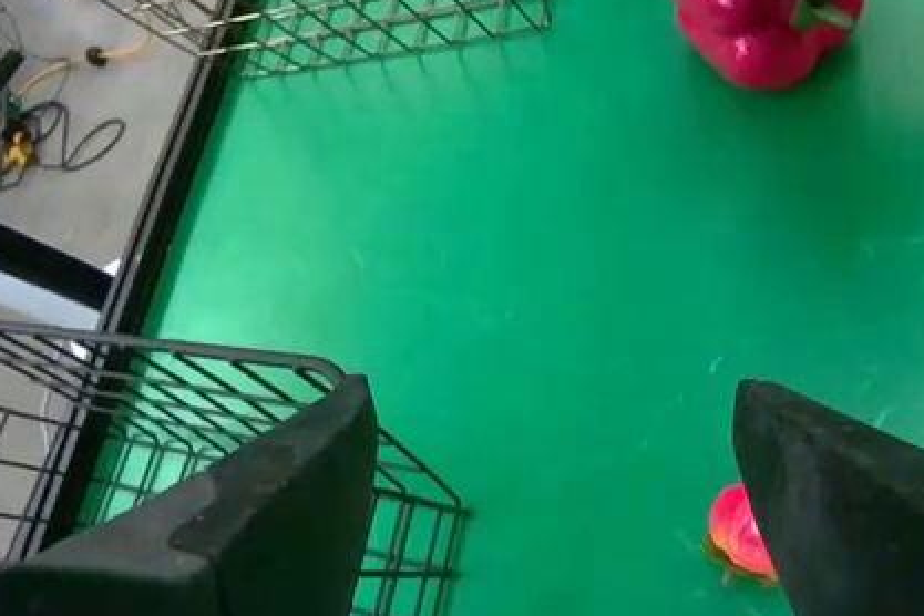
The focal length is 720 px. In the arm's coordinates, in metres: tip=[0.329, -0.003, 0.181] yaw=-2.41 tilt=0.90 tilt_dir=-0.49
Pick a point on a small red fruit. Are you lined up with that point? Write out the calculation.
Small red fruit: pixel (736, 530)
Where the gripper would land if it went straight down: (717, 542)
Error right in the image ~ 0.008 m
Error up in the image ~ 0.003 m
Image right, in the arm's axes = (cos(yaw), sin(yaw)) = (cos(-2.41), sin(-2.41)) = (-0.744, -0.668)
Image up, in the arm's axes = (-sin(yaw), cos(yaw)) = (0.668, -0.744)
Move = error right * image right + error up * image up = 0.008 * (-0.744, -0.668) + 0.003 * (0.668, -0.744) = (-0.004, -0.008) m
New position = tip + move = (0.329, -0.003) + (-0.004, -0.008) = (0.325, -0.011) m
Length of the move = sqrt((-0.004)**2 + (-0.008)**2) = 0.009 m
Lined up (within 0.02 m)? 0.009 < 0.02, so yes
